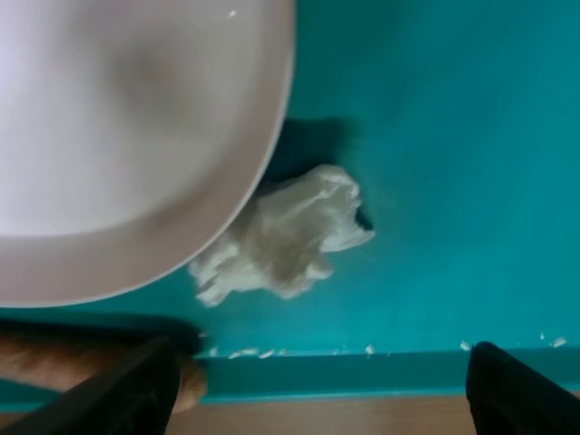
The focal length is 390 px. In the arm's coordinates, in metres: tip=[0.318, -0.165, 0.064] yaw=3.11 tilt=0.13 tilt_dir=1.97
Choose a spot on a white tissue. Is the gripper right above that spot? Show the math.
White tissue: at (295, 224)
Spot straight below the gripper: (317, 287)
Error right in the picture ≈ -0.007 m
Error up in the picture ≈ 0.018 m
Picture right, in the arm's axes = (cos(yaw), sin(yaw)) = (cos(3.11), sin(3.11)) = (-1.000, 0.032)
Picture up, in the arm's axes = (-sin(yaw), cos(yaw)) = (-0.032, -1.000)
Move = error right × picture right + error up × picture up = -0.007 × (-1.000, 0.032) + 0.018 × (-0.032, -1.000) = (0.006, -0.018) m
Target = tip + move = (0.318, -0.165) + (0.006, -0.018) = (0.324, -0.183) m
Length of the move = √(0.006² + (-0.018)²) = 0.019 m
Lined up (within 0.02 m)? 0.019 < 0.02, so yes
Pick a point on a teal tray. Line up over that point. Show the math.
Teal tray: at (508, 112)
Spot straight below the gripper: (317, 287)
Error right in the picture ≈ 0.061 m
Error up in the picture ≈ 0.042 m
Picture right, in the arm's axes = (cos(yaw), sin(yaw)) = (cos(3.11), sin(3.11)) = (-1.000, 0.032)
Picture up, in the arm's axes = (-sin(yaw), cos(yaw)) = (-0.032, -1.000)
Move = error right × picture right + error up × picture up = 0.061 × (-1.000, 0.032) + 0.042 × (-0.032, -1.000) = (-0.062, -0.040) m
Target = tip + move = (0.318, -0.165) + (-0.062, -0.040) = (0.256, -0.205) m
Length of the move = √((-0.062)² + (-0.040)²) = 0.074 m
Lined up already (within 0.02 m)? 0.074 ≥ 0.02, so no
